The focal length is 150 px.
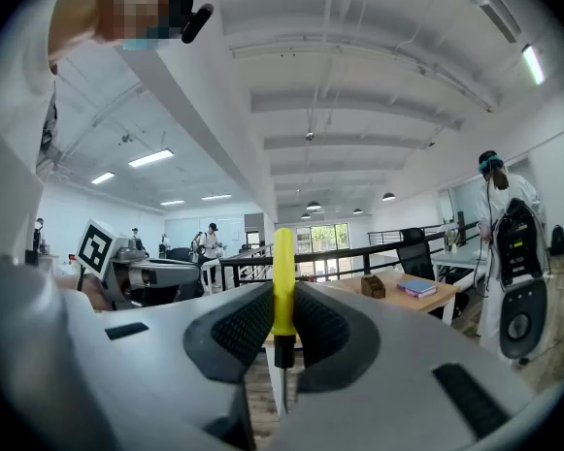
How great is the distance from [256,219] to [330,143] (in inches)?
158.27

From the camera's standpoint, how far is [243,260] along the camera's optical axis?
1.519 meters

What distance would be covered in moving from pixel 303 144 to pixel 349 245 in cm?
553.5

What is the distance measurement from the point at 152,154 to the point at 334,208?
288.88 inches

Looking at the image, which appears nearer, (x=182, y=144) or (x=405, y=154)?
(x=182, y=144)

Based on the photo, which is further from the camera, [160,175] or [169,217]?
[169,217]

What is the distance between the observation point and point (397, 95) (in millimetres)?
1737

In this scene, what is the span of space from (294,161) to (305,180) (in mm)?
1449

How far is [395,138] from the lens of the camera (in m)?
3.343

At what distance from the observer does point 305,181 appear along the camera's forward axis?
6.155 meters

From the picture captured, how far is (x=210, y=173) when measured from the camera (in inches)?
188.58

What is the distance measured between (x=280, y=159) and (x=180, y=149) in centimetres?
307.3

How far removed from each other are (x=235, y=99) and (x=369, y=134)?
3758 millimetres

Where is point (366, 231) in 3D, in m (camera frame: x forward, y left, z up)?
(7.232, -4.536, -0.379)

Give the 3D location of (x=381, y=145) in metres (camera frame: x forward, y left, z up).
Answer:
(3.540, -3.038, 2.372)

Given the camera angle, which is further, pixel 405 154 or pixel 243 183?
pixel 405 154

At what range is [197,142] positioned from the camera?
1.199m

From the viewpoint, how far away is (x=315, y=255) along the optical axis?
150.1 cm

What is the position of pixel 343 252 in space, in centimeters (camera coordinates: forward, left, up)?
(149.5, -65.2, -29.9)

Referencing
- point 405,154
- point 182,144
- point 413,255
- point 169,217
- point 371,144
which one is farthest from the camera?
point 169,217

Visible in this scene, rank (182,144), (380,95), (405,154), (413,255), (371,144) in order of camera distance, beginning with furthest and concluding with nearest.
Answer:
(405,154)
(371,144)
(182,144)
(380,95)
(413,255)

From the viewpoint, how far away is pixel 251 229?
596.0 cm

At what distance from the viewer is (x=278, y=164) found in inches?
194.23
